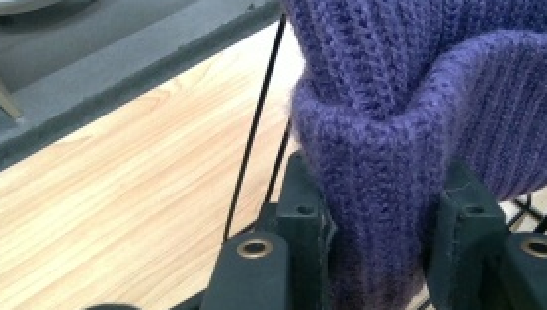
sensor-to-cuff at 380,235 distance: 7.7cm.
estimated depth of point 376,0: 6.6cm.
more distant of point 455,115 / point 91,91: Point 91,91.
range to point 137,10: 161.2cm.
